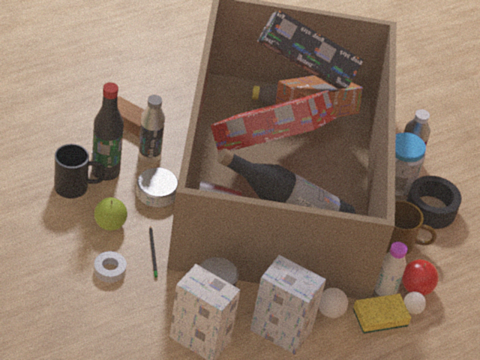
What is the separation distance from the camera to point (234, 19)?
259.3 cm

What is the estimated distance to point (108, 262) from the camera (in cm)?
229.3

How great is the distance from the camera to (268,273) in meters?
2.12

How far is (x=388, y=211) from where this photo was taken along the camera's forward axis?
217.7cm

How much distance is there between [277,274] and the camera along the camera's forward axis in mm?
2123

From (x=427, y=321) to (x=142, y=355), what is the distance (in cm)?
55.6

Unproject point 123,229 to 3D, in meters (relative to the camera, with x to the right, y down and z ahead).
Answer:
(-0.231, 0.099, 2.360)

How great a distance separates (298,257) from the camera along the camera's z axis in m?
2.24

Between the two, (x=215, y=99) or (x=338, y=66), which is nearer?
(x=338, y=66)

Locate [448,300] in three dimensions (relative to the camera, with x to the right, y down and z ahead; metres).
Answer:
(0.408, 0.236, 2.335)

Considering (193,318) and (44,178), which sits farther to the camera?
(44,178)

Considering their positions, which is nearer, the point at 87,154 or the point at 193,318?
the point at 193,318

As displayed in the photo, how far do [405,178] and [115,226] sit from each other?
612 millimetres

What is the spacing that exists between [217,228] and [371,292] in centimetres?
33.3

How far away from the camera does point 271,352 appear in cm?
219.6

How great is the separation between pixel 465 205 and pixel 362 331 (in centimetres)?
43.2

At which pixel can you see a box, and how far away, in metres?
(287, 304), 2.120 metres

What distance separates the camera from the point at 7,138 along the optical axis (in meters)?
2.50
